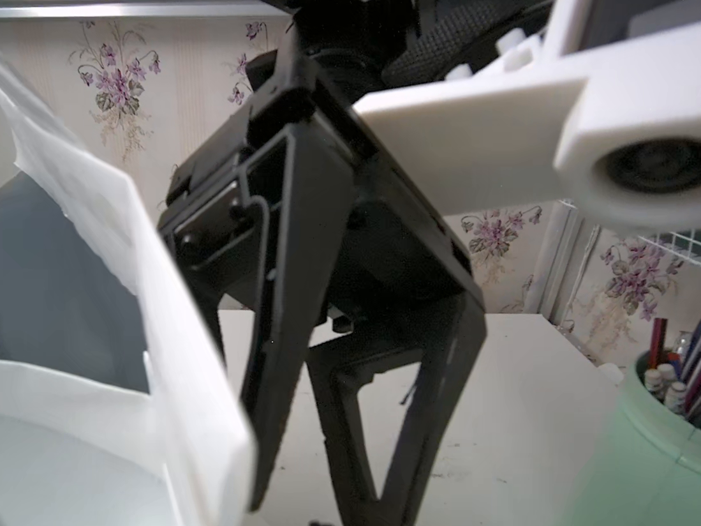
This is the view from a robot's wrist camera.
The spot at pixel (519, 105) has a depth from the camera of 115 mm.
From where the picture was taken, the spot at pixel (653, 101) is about 97 mm away.
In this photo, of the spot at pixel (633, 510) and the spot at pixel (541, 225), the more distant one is the spot at pixel (541, 225).
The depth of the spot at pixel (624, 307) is 645 mm.
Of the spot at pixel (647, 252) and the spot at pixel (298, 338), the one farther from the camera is the spot at pixel (647, 252).
